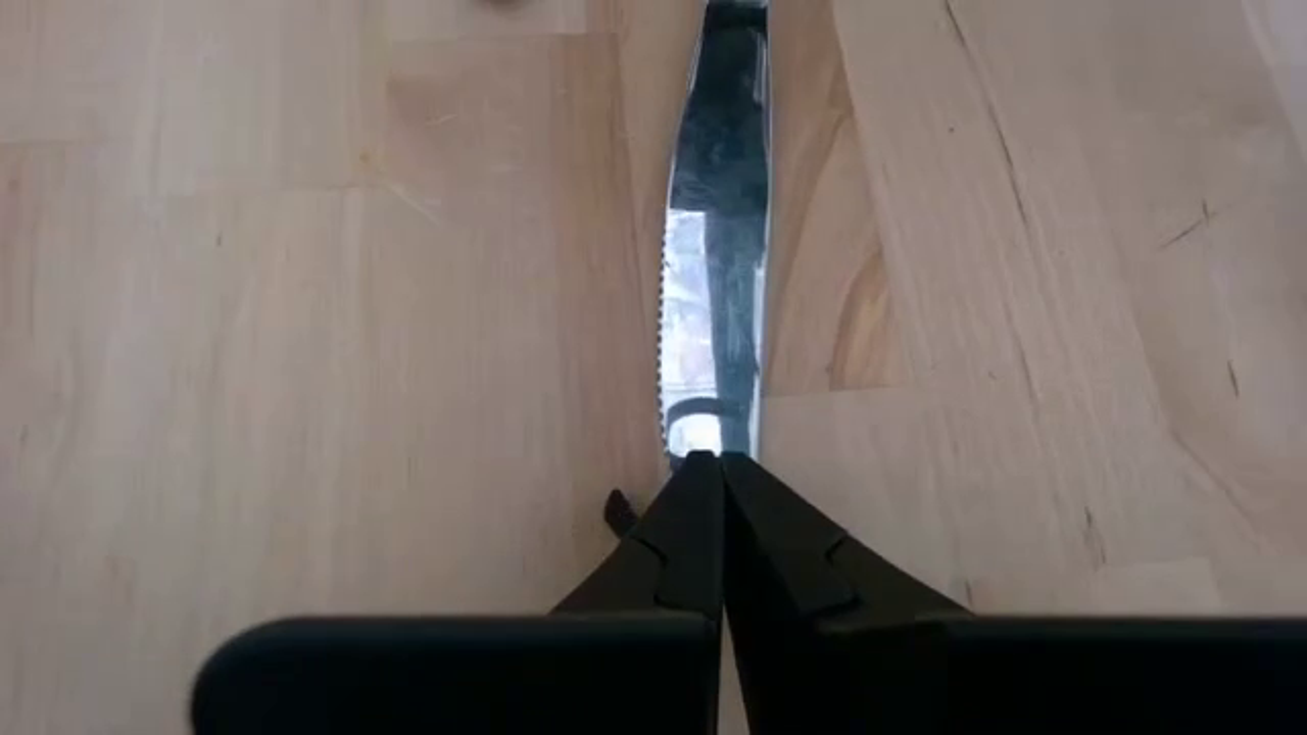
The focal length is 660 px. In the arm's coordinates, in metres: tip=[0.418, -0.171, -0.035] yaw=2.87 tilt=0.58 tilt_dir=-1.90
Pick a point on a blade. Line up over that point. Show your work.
Blade: pixel (719, 192)
Where the gripper would land: (709, 495)
Error right in the picture ≈ 0.003 m
Error up in the picture ≈ 0.060 m
Picture right, in the arm's axes = (cos(yaw), sin(yaw)) = (cos(2.87), sin(2.87)) = (-0.963, 0.268)
Picture up, in the arm's axes = (-sin(yaw), cos(yaw)) = (-0.268, -0.963)
Move = error right * picture right + error up * picture up = 0.003 * (-0.963, 0.268) + 0.060 * (-0.268, -0.963) = (-0.019, -0.057) m
New position = tip + move = (0.418, -0.171) + (-0.019, -0.057) = (0.399, -0.228) m
Length of the move = sqrt((-0.019)^2 + (-0.057)^2) = 0.060 m
Lined up before the move (within 0.02 m)? 0.060 >= 0.02, so no
